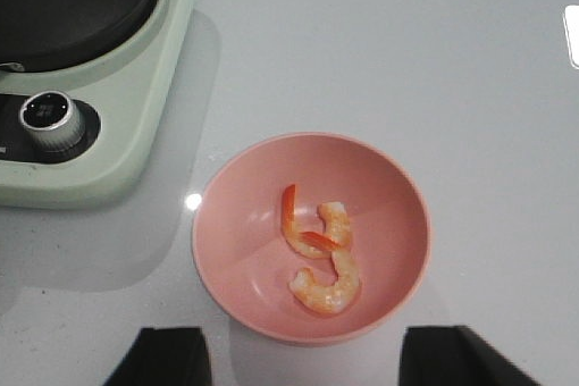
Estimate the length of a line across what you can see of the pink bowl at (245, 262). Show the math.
True size ≈ 13.3 cm
Edges: (193, 238), (429, 238)
Size in the image = 429 - 193 = 236 px
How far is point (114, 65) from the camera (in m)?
0.382
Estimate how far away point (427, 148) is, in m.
0.417
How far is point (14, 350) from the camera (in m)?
0.345
